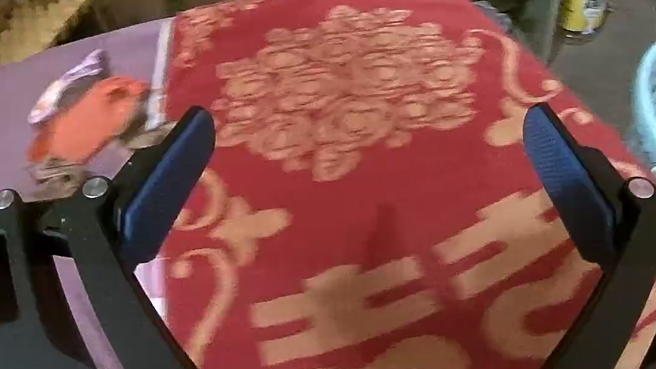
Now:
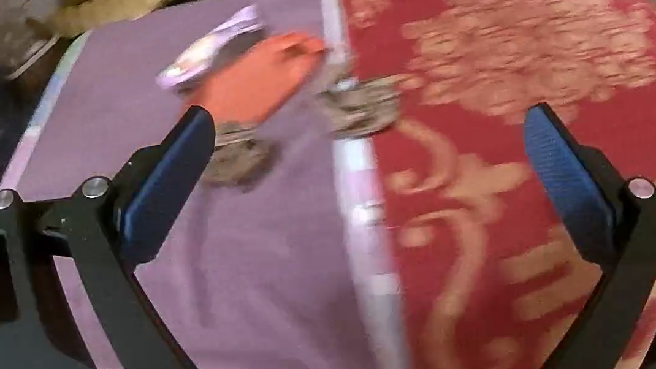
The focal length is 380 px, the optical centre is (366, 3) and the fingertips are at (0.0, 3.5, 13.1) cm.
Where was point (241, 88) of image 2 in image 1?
[78, 128]
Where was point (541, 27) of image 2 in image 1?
[353, 63]
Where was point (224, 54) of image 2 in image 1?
[70, 96]
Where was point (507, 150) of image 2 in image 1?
[277, 196]
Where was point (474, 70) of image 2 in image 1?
[269, 112]
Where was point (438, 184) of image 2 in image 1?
[207, 223]
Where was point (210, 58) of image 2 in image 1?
[57, 100]
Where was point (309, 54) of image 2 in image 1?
[132, 96]
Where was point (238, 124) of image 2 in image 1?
[58, 159]
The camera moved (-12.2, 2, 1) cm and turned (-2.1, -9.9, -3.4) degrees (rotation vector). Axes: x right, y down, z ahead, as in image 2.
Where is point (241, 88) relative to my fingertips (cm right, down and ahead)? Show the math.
Same point in image 1: (78, 128)
Lens distortion: too large to triangulate
Depth by eye ≈ 29.7 cm
Right of the camera ≈ -10.3 cm
Down from the camera ≈ 7.0 cm
Offset = (right, down, depth) - fingertips = (-10.3, 7.0, 29.7) - (0.0, 3.5, 13.1) = (-10.3, 3.5, 16.6) cm
Between the fingers? no
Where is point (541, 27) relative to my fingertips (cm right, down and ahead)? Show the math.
Same point in image 1: (353, 63)
Lens distortion: too large to triangulate
Depth by eye ≈ 33.1 cm
Right of the camera ≈ 16.5 cm
Down from the camera ≈ 2.3 cm
Offset = (right, down, depth) - fingertips = (16.5, 2.3, 33.1) - (0.0, 3.5, 13.1) = (16.5, -1.2, 20.0) cm
Between the fingers? no
